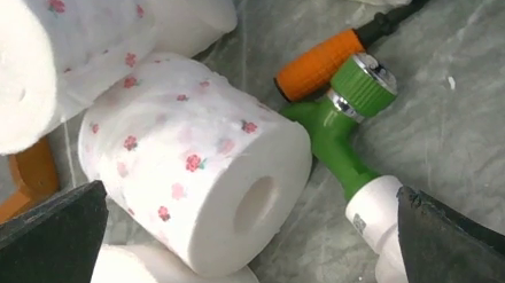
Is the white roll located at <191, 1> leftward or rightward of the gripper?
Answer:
left
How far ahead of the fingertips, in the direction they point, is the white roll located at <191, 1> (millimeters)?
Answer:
204 mm
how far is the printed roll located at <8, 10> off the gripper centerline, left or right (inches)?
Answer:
left: 4.5 in
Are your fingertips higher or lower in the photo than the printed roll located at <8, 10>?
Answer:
lower
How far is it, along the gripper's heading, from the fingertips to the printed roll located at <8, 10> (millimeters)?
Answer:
108 mm
